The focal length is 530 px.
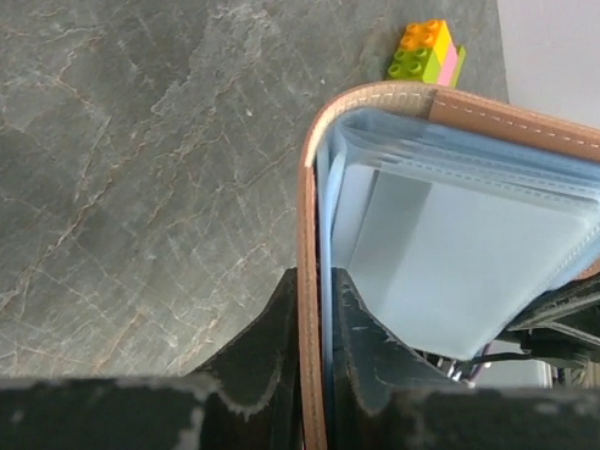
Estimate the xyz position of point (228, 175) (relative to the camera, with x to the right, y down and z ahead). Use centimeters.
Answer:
(-3.5, -2.5, 26.7)

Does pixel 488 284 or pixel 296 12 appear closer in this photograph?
pixel 488 284

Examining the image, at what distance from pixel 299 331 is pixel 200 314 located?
17.0 centimetres

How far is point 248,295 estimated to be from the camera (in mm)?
283

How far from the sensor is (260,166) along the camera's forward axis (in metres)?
0.285

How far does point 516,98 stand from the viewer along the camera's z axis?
27.05 inches

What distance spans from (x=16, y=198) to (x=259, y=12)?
6.22 inches

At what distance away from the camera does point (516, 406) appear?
0.033 m

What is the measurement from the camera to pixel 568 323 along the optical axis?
7.45 inches

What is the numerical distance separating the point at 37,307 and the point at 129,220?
0.160 feet

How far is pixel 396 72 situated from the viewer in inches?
15.08

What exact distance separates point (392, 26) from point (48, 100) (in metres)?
0.281

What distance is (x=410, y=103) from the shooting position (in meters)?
0.112

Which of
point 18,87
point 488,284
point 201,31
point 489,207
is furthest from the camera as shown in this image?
point 201,31

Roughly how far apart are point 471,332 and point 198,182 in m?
0.143

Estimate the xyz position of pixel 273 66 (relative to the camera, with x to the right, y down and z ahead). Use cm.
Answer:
(-1.4, -8.8, 29.0)

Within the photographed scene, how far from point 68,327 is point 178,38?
0.131 m

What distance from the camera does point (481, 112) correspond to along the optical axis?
10.8 centimetres

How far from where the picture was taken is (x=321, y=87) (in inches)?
12.85

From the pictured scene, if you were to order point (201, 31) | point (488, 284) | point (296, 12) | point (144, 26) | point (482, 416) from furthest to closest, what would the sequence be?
point (296, 12) → point (201, 31) → point (144, 26) → point (488, 284) → point (482, 416)

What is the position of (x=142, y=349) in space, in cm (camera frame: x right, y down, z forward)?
(-6.8, 5.3, 23.1)

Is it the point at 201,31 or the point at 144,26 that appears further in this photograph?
the point at 201,31

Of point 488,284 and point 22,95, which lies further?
point 22,95
